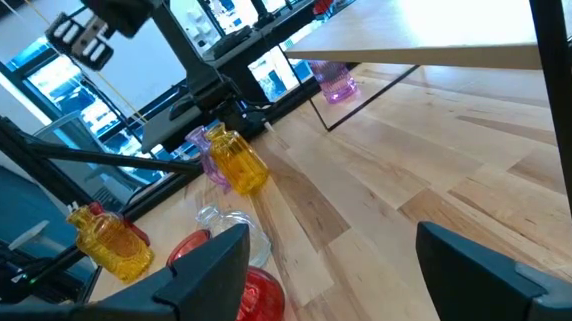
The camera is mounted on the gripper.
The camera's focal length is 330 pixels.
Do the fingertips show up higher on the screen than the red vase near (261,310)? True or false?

true

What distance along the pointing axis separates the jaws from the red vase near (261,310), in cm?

11.5 cm

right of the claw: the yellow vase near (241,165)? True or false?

false

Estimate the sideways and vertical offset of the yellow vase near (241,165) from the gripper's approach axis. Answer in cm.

left: 11.0 cm, down: 10.0 cm

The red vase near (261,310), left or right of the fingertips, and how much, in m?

left: 0.047 m

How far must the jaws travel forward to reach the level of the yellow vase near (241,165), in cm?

38.5 cm

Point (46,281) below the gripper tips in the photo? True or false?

true

